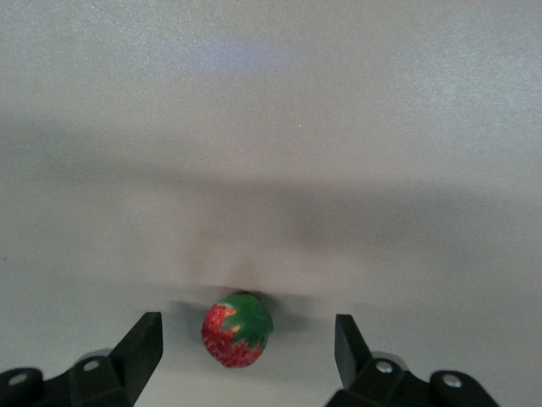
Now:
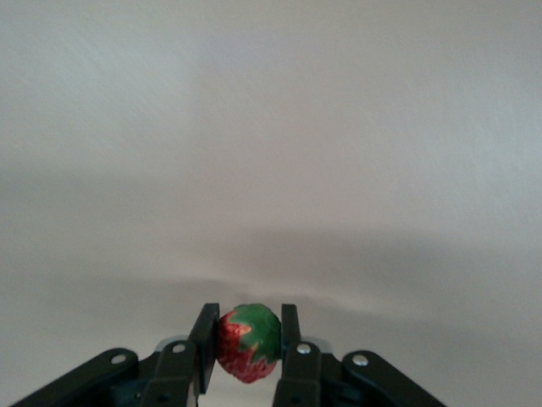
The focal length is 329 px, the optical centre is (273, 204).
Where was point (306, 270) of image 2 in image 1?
[241, 136]
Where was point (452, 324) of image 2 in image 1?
[439, 210]
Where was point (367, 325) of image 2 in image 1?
[326, 213]
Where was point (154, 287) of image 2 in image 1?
[36, 165]
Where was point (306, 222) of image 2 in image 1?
[237, 65]
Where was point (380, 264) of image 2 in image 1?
[343, 126]
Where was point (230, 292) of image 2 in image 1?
[140, 170]
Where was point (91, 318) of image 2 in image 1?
out of view
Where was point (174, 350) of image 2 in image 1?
on the gripper
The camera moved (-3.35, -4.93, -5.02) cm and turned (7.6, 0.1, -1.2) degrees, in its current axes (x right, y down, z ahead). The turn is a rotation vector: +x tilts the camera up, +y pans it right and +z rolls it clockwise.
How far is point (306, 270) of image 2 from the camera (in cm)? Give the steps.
Same point in image 1: (241, 136)
Lens distortion: small
With the camera's turn undone = (241, 136) rotated by (-7.6, -0.1, 1.2) degrees = (242, 180)
Parallax in y = 180 - 270 = -90 px
Pixels from centre = 180 - 204 = -24 px
Depth = (focal length * move down - pixels from centre * move ahead) / parallax = (329 * (-4.93) - (-24) * (-5.02)) / (-90) = (-1621.97 - 120.48) / (-90) = -1742.45 / (-90) = 19.4 cm
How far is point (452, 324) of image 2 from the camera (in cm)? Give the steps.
Same point in image 1: (439, 210)
Lens distortion: small
With the camera's turn undone = (439, 210) rotated by (-7.6, -0.1, 1.2) degrees = (440, 258)
Parallax in y = 258 - 324 = -66 px
Pixels from centre = 258 - 204 = 54 px
Depth = (focal length * move down - pixels from centre * move ahead) / parallax = (329 * (-4.93) - 54 * (-5.02)) / (-66) = (-1621.97 - (-271.08)) / (-66) = -1350.89 / (-66) = 20.5 cm
